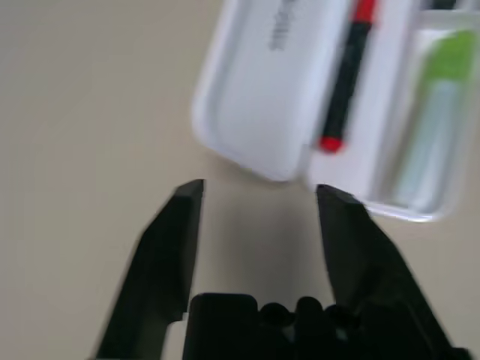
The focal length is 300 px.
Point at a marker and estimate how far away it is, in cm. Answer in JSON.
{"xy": [331, 142], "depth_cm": 18.7}
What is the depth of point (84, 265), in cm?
23.3
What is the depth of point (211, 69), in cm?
13.4
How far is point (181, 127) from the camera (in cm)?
23.5
